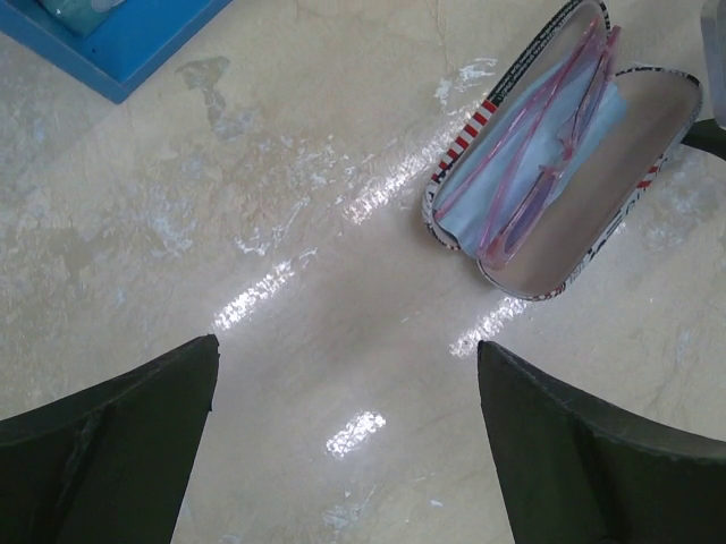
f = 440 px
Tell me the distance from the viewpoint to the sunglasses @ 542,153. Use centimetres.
Its depth is about 26.4 centimetres.
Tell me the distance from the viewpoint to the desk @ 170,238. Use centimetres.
Its depth is about 28.3 centimetres.
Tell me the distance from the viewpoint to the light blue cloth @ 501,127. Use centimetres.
Its depth is about 24.9 centimetres.
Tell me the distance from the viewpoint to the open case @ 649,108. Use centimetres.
Its depth is about 26.5 centimetres.
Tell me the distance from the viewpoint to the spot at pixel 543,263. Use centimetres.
Its depth is about 25.2 centimetres.
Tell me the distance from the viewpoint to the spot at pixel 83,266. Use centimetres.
Its depth is about 28.3 centimetres.
